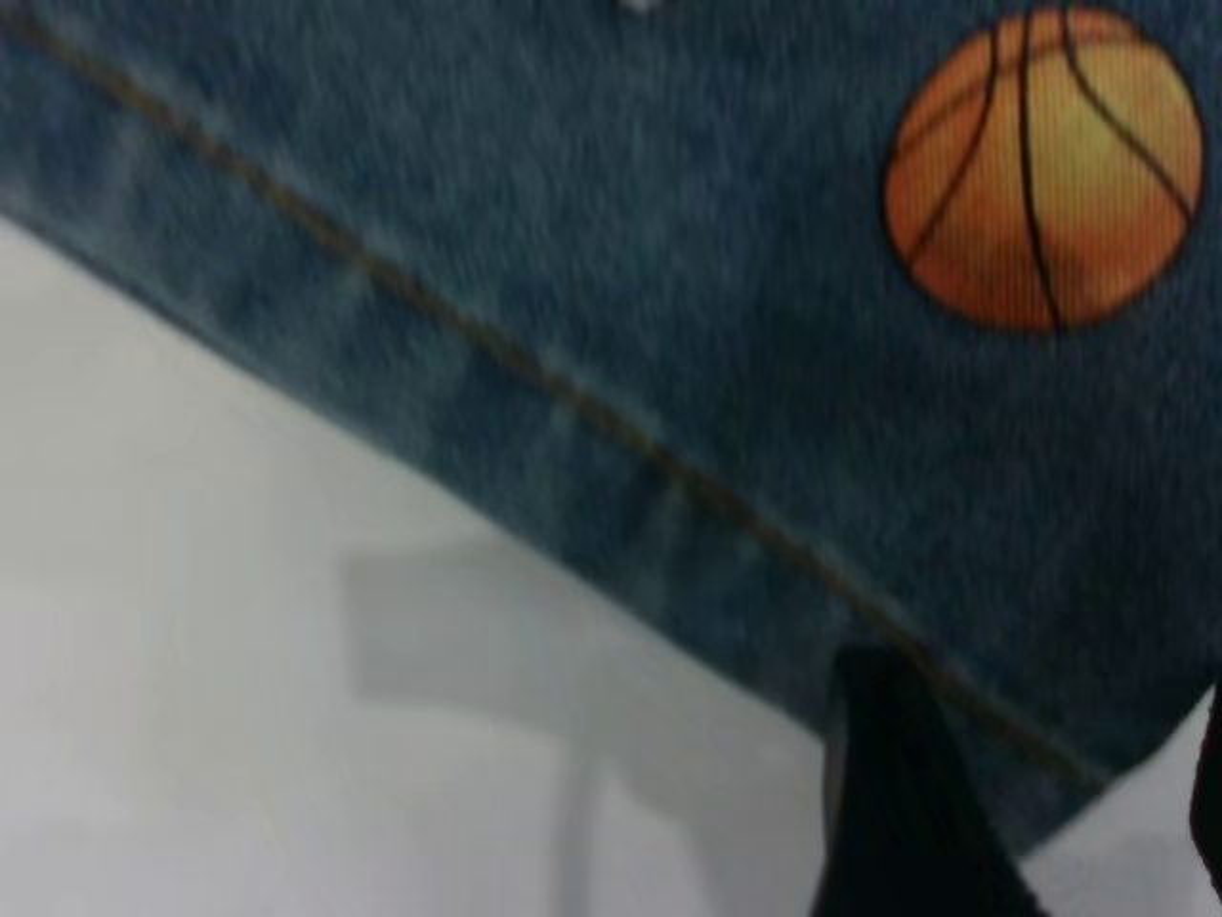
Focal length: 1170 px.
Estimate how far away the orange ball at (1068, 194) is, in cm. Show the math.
True size ≈ 2.9 cm
Endpoints: (941, 67), (1155, 280)
Size in the image = √((1155 - 941)² + (280 - 67)²) = 302 px
Depth = focal length · true size / size in the image = 1170 · 2.9 / 302 = 11.2 cm
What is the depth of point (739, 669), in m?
0.13
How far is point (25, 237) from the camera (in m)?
0.12
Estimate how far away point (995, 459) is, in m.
0.12
